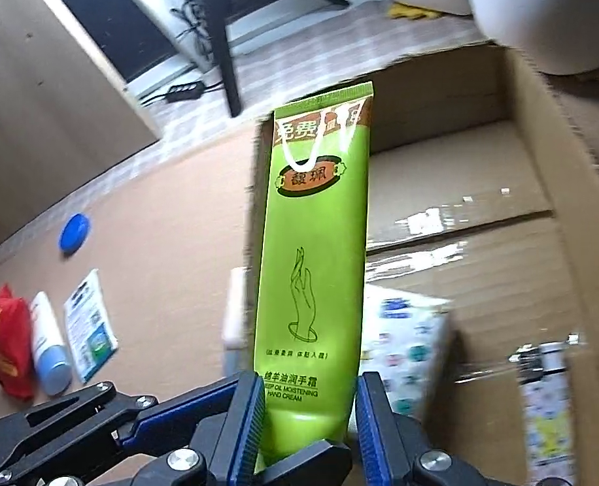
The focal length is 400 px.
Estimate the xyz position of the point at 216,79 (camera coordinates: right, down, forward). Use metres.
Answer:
(-0.100, -0.200, 0.457)

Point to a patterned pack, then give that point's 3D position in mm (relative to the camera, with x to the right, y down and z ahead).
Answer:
[410,349], at (50, 48, 174)

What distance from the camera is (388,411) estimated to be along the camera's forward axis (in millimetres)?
95

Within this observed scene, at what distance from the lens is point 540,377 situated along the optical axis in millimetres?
157

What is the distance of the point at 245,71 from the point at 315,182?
1.152 feet

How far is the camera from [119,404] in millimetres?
131

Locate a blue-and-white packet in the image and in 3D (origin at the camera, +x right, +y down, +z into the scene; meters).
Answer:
(89,326), at (-0.200, 0.076, 0.343)

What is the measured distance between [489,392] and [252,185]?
16.8cm

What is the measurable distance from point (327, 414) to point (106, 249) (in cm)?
35.5

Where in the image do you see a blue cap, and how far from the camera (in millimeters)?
(74, 234), 429 millimeters

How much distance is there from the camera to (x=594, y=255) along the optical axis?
0.153 m

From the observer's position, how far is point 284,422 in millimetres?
121

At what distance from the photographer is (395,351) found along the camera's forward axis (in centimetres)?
17.7

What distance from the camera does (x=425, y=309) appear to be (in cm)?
18.2

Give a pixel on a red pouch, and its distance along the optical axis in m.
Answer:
(8, 343), 0.326 m

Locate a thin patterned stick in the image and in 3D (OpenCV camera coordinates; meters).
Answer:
(548, 415), at (0.112, 0.075, 0.144)

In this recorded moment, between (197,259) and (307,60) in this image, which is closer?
(197,259)

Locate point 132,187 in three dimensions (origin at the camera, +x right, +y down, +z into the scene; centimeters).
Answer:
(-18.8, -6.5, 42.8)

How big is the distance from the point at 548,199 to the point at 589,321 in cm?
7.6

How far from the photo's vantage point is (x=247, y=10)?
469 millimetres

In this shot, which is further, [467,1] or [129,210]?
[129,210]

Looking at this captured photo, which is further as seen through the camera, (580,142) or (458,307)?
(458,307)
